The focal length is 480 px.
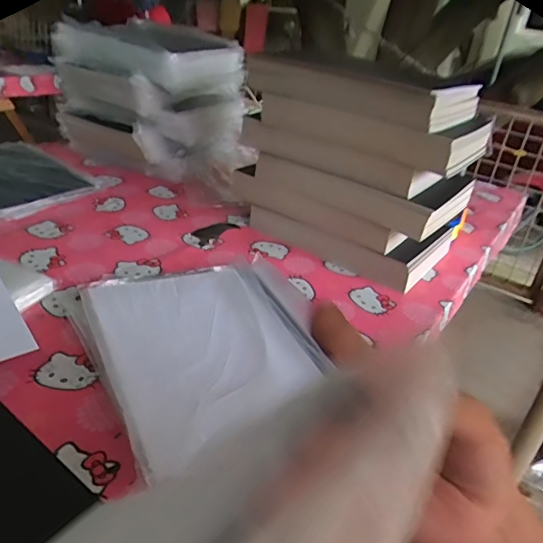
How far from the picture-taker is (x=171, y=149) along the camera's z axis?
1.264m

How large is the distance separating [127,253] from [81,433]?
44.2 centimetres

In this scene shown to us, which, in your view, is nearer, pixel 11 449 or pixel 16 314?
pixel 11 449

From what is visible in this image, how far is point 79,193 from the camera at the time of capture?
1.136 m

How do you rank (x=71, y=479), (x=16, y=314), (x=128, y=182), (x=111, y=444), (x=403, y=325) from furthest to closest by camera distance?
1. (x=128, y=182)
2. (x=403, y=325)
3. (x=16, y=314)
4. (x=111, y=444)
5. (x=71, y=479)

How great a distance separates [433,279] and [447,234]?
0.642 ft

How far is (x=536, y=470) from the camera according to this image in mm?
1619

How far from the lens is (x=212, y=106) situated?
128.8 cm

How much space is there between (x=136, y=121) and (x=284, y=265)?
0.564 meters

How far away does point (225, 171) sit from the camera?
132.7 centimetres

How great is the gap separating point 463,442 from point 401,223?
0.678 metres

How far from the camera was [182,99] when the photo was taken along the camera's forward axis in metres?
1.193

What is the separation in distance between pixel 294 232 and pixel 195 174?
34.9 centimetres

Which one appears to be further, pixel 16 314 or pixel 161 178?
pixel 161 178

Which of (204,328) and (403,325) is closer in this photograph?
(204,328)

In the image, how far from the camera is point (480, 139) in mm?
1017

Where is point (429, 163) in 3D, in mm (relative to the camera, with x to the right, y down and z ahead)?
(259, -178, 795)

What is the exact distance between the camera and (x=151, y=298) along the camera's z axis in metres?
0.769

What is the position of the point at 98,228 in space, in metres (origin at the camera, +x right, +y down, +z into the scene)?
(-0.366, -0.092, 1.026)

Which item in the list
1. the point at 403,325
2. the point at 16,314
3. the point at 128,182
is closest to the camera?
the point at 16,314

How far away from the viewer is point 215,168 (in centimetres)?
132.3

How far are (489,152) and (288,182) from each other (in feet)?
3.435

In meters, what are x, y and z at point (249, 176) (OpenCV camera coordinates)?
(-0.049, -0.207, 1.061)
